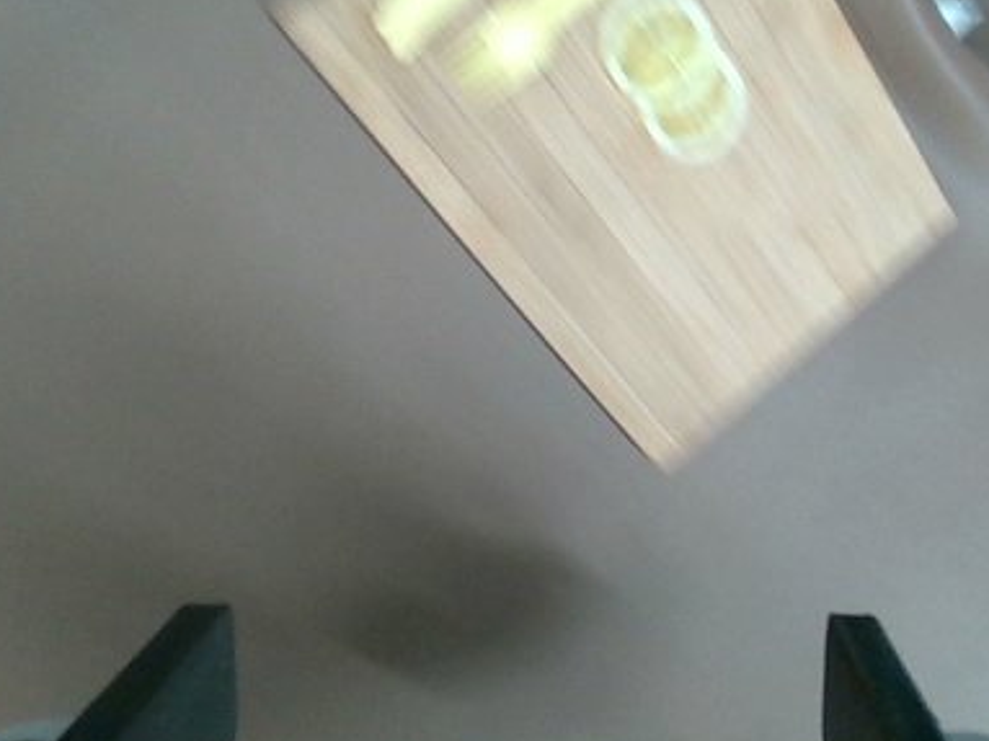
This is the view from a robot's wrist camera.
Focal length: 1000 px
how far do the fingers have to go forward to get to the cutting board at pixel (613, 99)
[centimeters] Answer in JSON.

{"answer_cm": 36.9}

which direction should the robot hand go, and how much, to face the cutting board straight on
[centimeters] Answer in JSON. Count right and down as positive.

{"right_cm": 2.0, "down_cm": -12.9}

